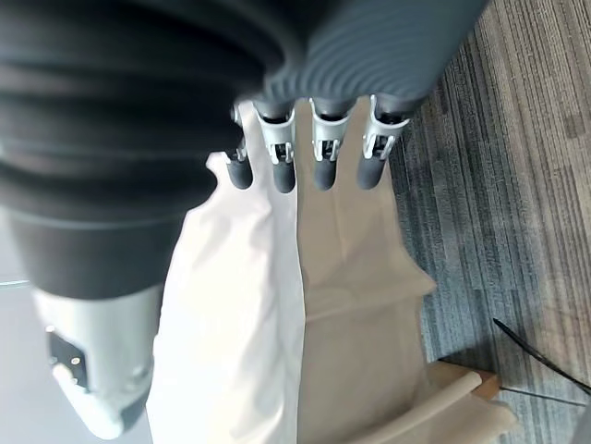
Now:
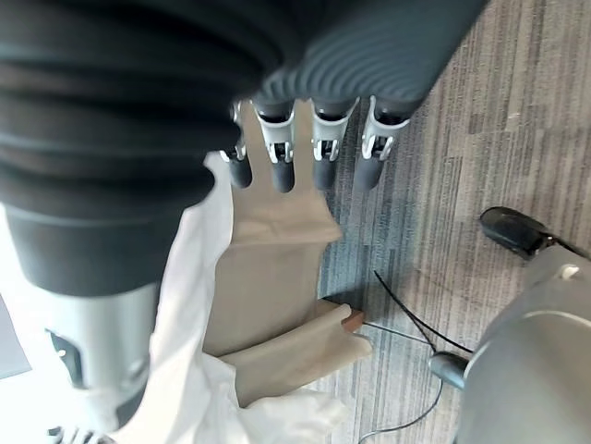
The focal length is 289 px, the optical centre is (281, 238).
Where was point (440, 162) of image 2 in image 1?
[544, 177]
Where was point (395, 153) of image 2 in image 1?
[481, 180]
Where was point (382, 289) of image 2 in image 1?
[514, 343]
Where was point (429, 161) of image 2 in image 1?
[529, 179]
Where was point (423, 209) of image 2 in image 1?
[539, 235]
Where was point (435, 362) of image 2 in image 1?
out of view
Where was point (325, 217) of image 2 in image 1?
[410, 268]
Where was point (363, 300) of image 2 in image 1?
[492, 357]
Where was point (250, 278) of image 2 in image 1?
[337, 349]
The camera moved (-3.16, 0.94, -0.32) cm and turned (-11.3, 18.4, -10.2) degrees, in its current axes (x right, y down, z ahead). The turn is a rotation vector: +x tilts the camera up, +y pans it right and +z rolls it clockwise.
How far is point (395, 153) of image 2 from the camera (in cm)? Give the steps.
In image 1: (481, 180)
Lens distortion: small
With the camera's turn undone = (481, 180) rotated by (11.3, -18.4, 10.2) degrees = (382, 157)
Parallax in x = 382 − 395 = -13 px
Pixels from centre = 382 − 281 = 101 px
Depth = (focal length × move right − pixels from centre × move ahead) ÷ parallax = (289 × (-3.16) − 101 × (-0.32)) ÷ (-13) = (-913.24 − (-32.32)) ÷ (-13) = -880.92 ÷ (-13) = 67.8 cm
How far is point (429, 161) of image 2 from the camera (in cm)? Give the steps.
In image 1: (529, 179)
Lens distortion: small
With the camera's turn undone = (529, 179) rotated by (11.3, -18.4, 10.2) degrees = (415, 166)
Parallax in x = 415 − 429 = -14 px
Pixels from centre = 415 − 281 = 134 px
Depth = (focal length × move right − pixels from centre × move ahead) ÷ parallax = (289 × (-3.16) − 134 × (-0.32)) ÷ (-14) = (-913.24 − (-42.88)) ÷ (-14) = -870.36 ÷ (-14) = 62.2 cm
